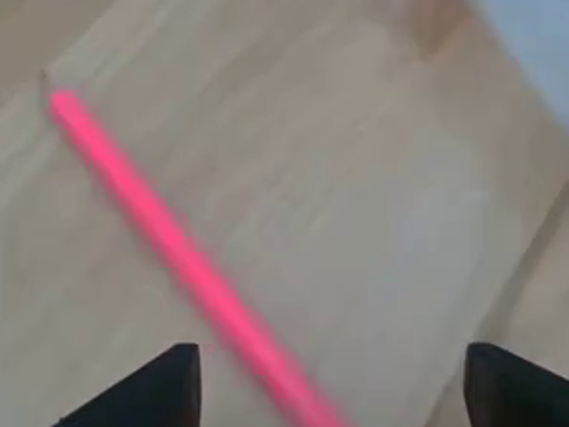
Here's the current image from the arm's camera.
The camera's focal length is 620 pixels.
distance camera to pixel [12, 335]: 13.7 centimetres
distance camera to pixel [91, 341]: 13.5 centimetres
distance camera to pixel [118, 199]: 15.5 centimetres
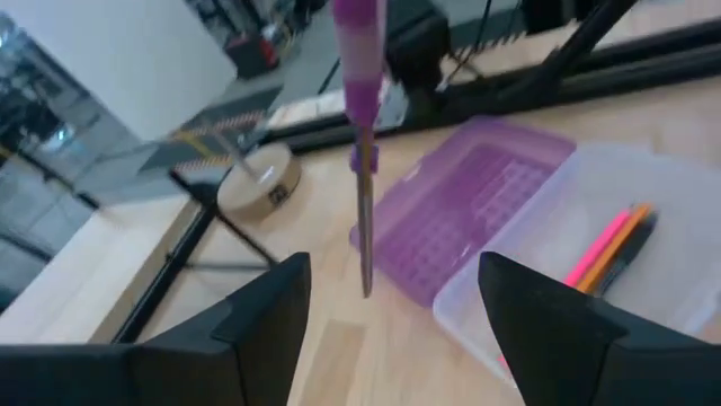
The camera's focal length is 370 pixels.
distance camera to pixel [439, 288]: 33.1 centimetres
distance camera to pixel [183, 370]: 4.6 centimetres
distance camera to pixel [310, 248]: 45.6 centimetres
